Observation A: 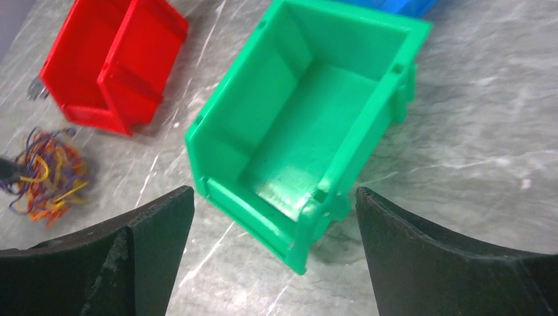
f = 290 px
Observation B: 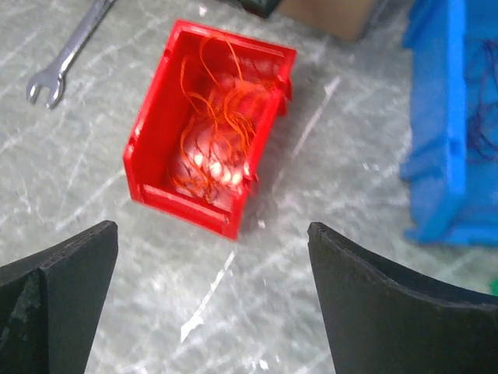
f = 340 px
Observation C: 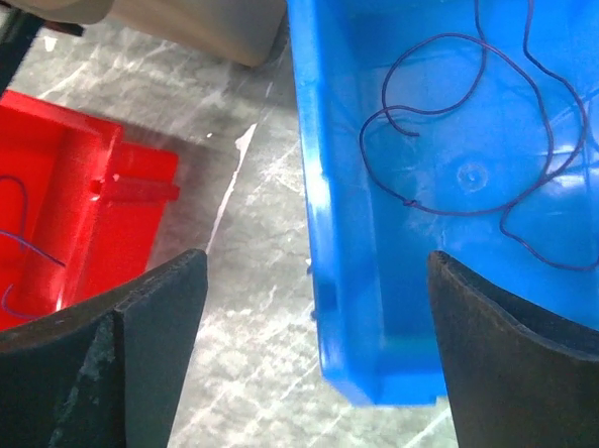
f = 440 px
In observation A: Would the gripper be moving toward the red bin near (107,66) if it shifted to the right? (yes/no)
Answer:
No
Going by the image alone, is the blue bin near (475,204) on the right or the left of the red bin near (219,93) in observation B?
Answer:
right
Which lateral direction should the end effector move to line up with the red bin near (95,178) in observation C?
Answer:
left
